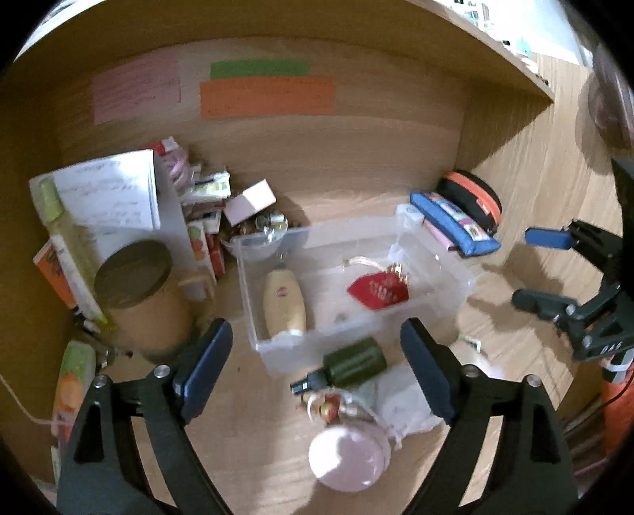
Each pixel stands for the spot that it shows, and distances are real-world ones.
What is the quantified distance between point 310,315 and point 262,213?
0.167m

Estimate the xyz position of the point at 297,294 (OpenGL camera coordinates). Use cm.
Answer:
(-2.3, -4.5, -29.1)

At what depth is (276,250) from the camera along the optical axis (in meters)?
0.325

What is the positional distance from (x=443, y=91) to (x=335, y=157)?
0.919 ft

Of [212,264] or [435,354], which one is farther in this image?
[212,264]

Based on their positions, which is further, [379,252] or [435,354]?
[379,252]

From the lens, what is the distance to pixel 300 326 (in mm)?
255

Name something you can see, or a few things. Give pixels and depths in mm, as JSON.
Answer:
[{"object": "pale pink round case", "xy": [349, 456], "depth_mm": 129}, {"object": "white cloth bag", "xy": [404, 404], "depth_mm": 158}]

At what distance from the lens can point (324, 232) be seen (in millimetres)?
328

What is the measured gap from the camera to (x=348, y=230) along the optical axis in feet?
1.119

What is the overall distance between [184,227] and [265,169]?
0.174 meters

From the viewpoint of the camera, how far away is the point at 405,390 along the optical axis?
0.543 ft

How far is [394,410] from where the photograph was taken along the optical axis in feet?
0.515

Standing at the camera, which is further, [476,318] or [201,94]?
[476,318]

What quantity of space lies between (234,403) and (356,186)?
0.401 m

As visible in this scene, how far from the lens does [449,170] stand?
0.487 m

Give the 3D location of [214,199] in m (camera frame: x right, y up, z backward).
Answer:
(-0.119, 0.067, -0.258)

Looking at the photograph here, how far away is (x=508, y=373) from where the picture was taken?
21.6 cm
